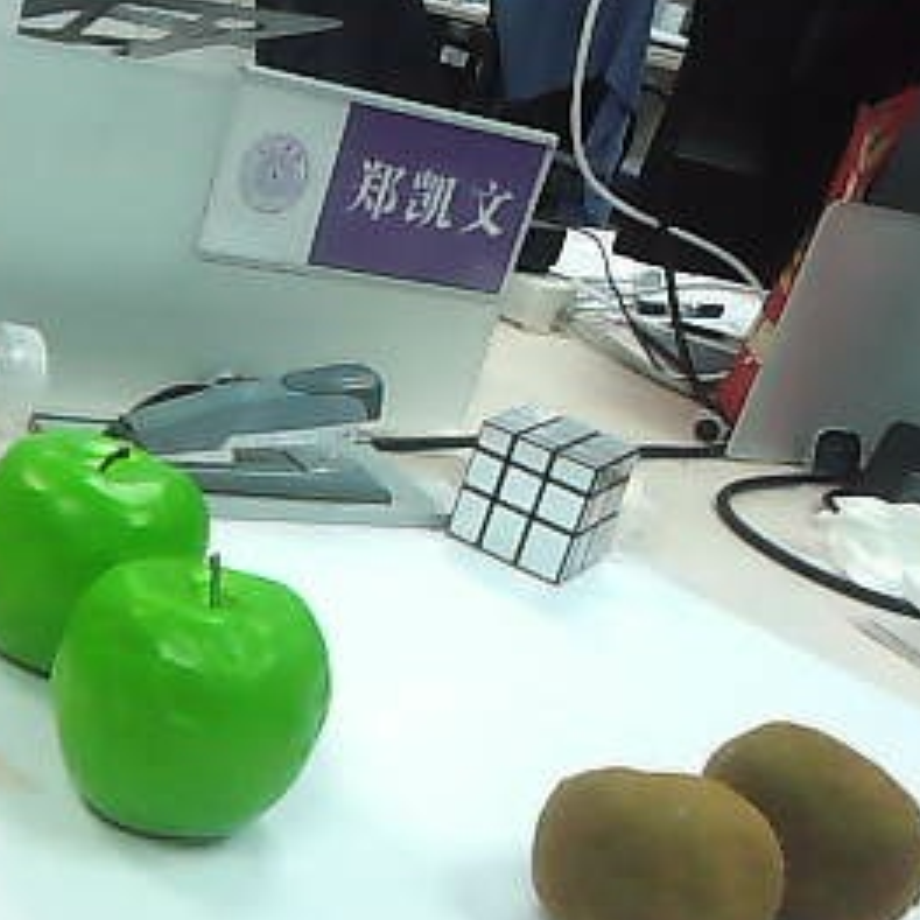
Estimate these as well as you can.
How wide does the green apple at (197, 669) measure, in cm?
7.6 cm
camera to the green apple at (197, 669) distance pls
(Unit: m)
0.422 m
